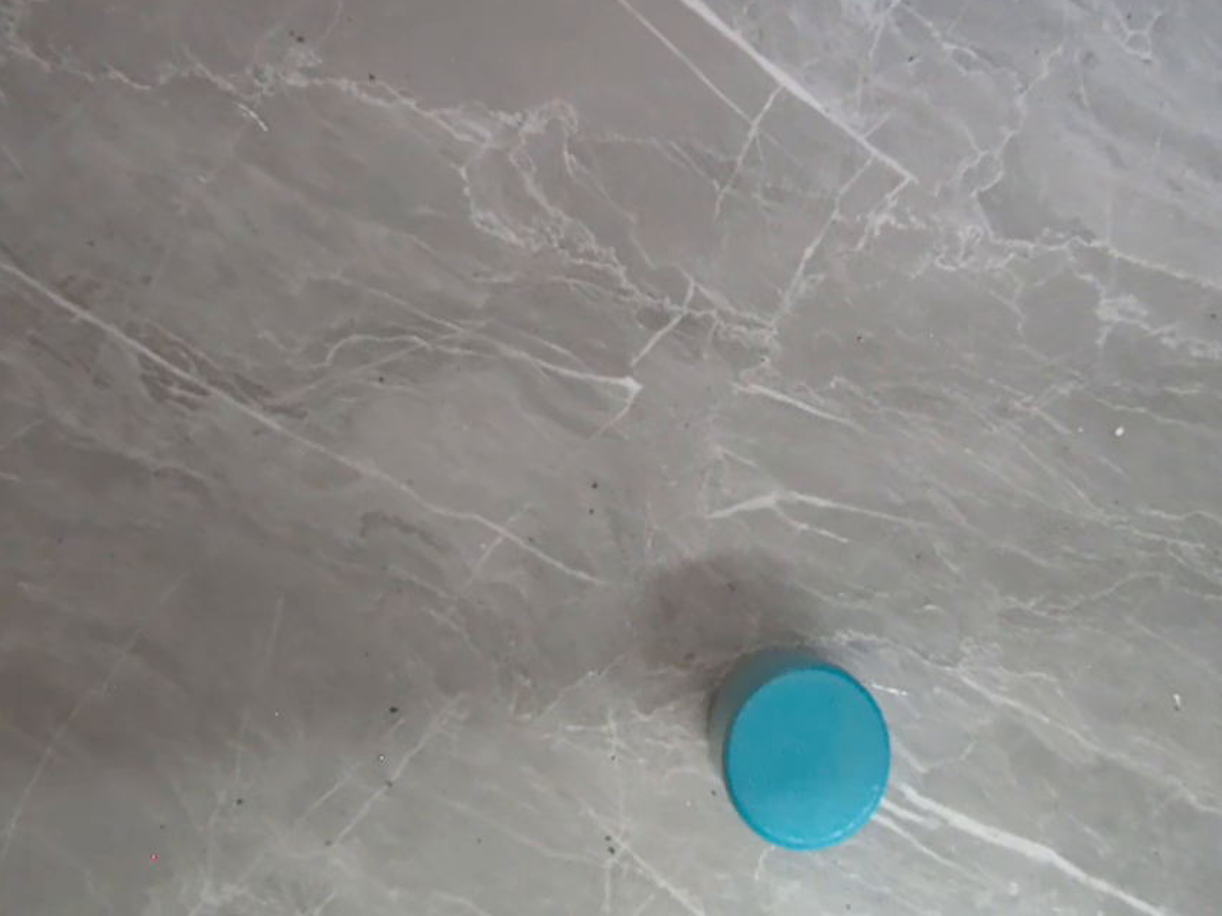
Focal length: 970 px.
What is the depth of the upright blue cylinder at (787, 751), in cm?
15.7
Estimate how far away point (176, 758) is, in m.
0.18
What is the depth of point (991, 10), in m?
0.20
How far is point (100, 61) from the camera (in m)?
0.19
